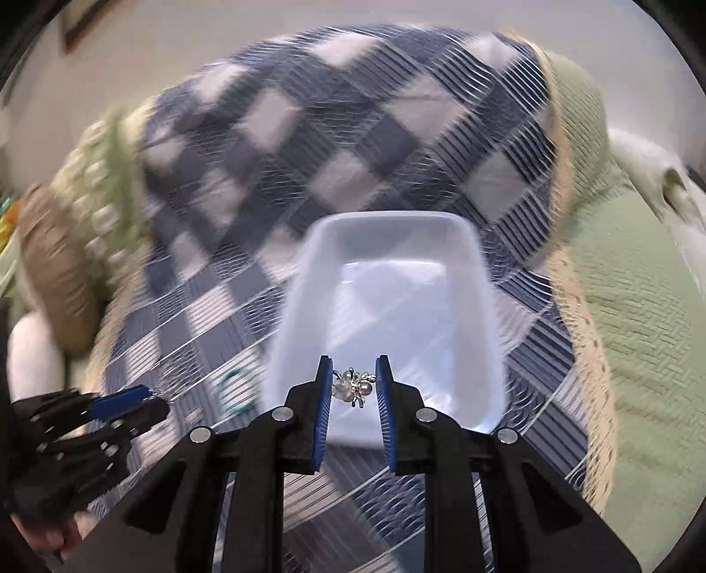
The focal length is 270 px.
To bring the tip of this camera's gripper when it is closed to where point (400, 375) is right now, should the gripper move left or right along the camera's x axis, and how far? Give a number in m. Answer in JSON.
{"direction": "right", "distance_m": 0.052}

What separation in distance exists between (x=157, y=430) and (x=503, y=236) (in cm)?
54.7

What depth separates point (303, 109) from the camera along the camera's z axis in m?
0.293

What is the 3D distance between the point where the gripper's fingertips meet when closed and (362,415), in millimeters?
146

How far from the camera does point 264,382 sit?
22.5 centimetres

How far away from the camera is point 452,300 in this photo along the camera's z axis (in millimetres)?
327

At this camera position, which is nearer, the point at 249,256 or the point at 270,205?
the point at 270,205

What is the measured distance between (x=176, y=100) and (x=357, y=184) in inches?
13.91

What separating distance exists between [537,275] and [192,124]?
55.6 cm

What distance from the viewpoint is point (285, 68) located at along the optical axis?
0.265 m

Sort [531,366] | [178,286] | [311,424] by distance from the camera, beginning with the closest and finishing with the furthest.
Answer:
[311,424]
[531,366]
[178,286]

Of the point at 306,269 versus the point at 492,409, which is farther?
the point at 306,269

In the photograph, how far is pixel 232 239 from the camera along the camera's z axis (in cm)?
42.4

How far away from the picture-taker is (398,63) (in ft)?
0.806

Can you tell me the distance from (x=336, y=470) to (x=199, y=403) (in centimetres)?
18.9

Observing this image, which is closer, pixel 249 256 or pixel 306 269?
pixel 306 269

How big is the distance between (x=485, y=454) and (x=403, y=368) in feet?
0.749

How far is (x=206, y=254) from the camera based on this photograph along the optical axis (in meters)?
0.447

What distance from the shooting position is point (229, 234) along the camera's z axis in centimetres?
41.9

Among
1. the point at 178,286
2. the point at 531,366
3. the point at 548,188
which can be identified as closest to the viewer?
the point at 531,366

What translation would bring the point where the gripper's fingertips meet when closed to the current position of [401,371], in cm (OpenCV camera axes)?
(5.4, 4.8, 15.5)

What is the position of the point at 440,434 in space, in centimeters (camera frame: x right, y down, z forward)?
(2.6, 4.1, 6.8)

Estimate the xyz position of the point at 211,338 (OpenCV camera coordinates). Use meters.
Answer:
(-0.199, 0.065, 0.347)

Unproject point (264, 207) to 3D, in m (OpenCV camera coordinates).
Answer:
(-0.132, -0.130, 0.384)

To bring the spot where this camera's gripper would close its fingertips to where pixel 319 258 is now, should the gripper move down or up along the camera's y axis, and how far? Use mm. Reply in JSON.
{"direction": "up", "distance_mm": 79}

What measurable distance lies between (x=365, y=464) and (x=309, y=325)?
0.524ft

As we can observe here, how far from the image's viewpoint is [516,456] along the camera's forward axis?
0.054 m
